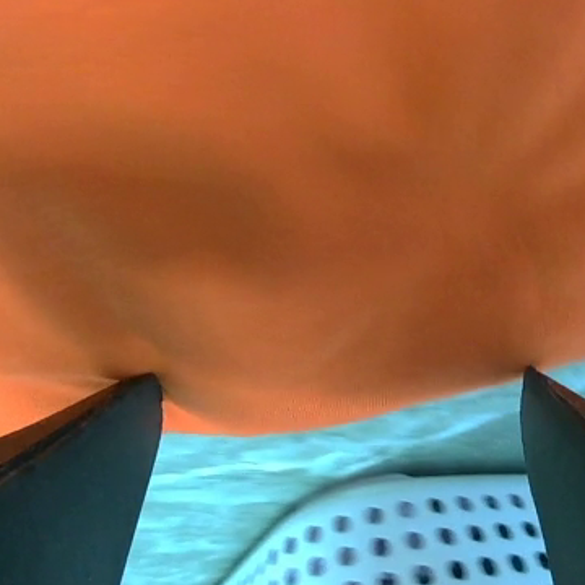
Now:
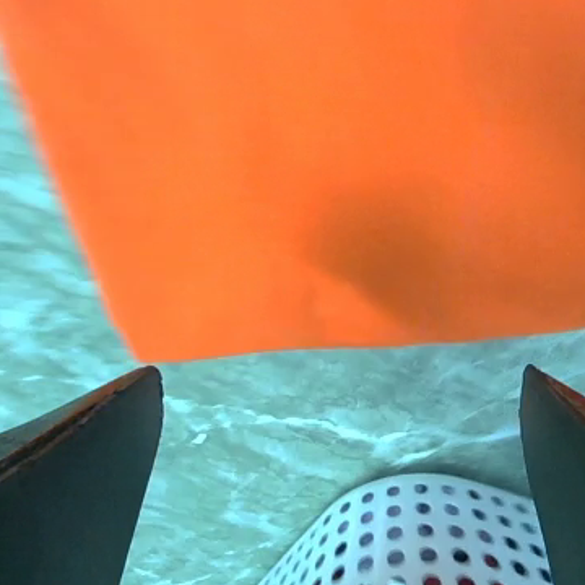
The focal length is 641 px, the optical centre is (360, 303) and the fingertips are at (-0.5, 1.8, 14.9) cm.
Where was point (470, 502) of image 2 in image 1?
[435, 519]
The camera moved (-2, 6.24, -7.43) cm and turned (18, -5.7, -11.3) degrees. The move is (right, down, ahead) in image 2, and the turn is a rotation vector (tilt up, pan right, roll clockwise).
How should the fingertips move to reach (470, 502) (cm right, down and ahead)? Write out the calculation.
In image 1: (435, 519)
Lens distortion: small
With the camera's turn undone = (435, 519) rotated by (-18, 5.7, 11.3) degrees = (445, 805)
Parallax in y = 805 - 502 = 303 px
Pixels from centre = 805 - 303 = 502 px
Depth = (focal length × move down - pixels from centre × move ahead) / parallax = (641 × 6.24 - 502 × (-7.43)) / 303 = (3999.84 - (-3729.86)) / 303 = 7729.7 / 303 = 25.5 cm
Right of the camera = (x - centre x) × depth / focal length = (470 - 360) × 25.5 / 641 = 4.4 cm
Down from the camera = (y - centre y) × depth / focal length = (502 - 303) × 25.5 / 641 = 7.9 cm
From the fingertips = (right, down, depth) - fingertips = (4.4, 7.9, 25.5) - (-0.5, 1.8, 14.9) = (4.9, 6.1, 10.6) cm
Would the fingertips close on that exact spot? no
